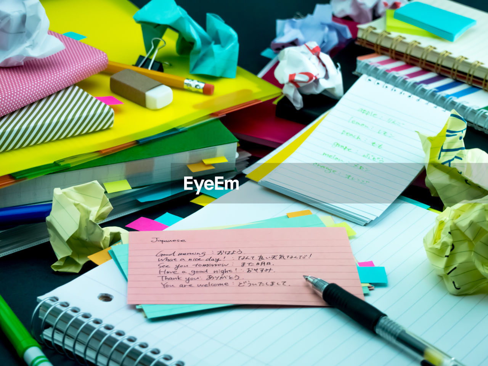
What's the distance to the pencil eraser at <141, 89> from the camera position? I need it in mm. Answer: 515
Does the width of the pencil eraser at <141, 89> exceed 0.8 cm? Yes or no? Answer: Yes
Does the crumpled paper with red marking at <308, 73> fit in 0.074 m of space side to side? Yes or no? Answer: Yes
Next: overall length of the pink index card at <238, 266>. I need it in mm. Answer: 125
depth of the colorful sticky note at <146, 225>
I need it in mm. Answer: 477
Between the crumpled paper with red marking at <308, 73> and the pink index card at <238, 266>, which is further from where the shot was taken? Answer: crumpled paper with red marking
